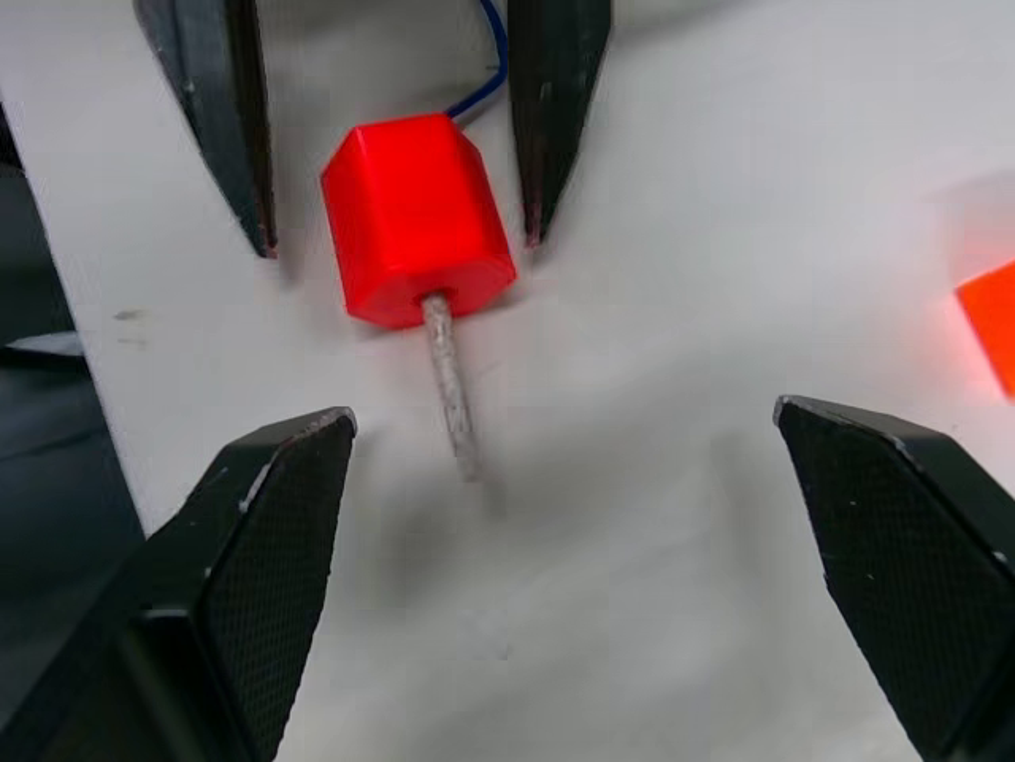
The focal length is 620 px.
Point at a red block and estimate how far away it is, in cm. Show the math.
Pixel: (414, 218)
Edge pixels: (397, 120), (431, 293)
Size in pixels = √((431 - 397)² + (293 - 120)²) = 176 px
True size ≈ 3.1 cm
Distance = focal length · true size / size in pixels = 620 · 3.1 / 176 = 10.9 cm
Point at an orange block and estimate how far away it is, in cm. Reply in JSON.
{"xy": [988, 294], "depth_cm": 14.1}
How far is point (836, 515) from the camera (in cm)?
8.5
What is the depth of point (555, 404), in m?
0.127
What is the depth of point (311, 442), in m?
0.083
